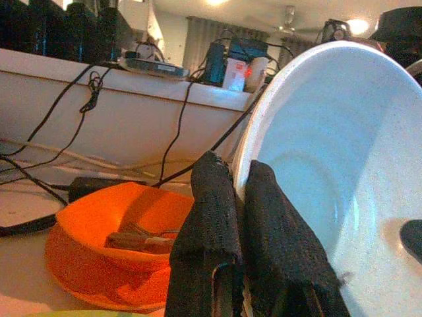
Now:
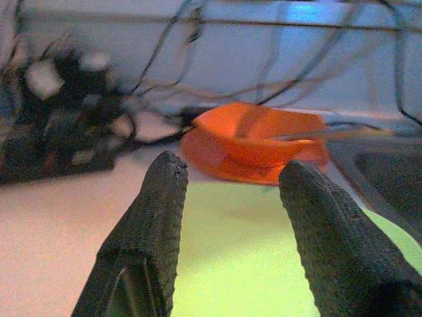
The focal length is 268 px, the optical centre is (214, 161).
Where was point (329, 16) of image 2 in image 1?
[235, 101]
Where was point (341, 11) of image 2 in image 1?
[245, 98]
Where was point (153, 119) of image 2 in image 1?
[35, 191]
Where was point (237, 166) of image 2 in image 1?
[110, 271]
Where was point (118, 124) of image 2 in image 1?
out of view
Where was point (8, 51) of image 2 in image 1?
out of view
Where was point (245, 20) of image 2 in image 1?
[150, 93]
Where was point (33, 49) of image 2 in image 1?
out of view
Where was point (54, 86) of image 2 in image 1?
out of view
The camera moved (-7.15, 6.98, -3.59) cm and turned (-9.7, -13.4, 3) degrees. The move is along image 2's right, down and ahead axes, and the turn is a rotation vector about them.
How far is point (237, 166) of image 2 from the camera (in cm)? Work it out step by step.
In image 1: (110, 271)
Lens distortion: small
Without the rotation = (110, 271) rotated by (9.7, 13.4, -3) degrees = (185, 219)
Shift in y = 219 - 166 = 53 px
Pixels from centre = 219 - 161 = 58 px
Depth = (focal length × move down - pixels from centre × move ahead) / shift = (268 × 6.98 - 58 × (-3.59)) / 53 = (1870.64 - (-208.22)) / 53 = 2078.86 / 53 = 39.2 cm
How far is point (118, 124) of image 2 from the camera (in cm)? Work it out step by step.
In image 1: out of view, so can't triangulate
Estimated depth ≈ 48.0 cm
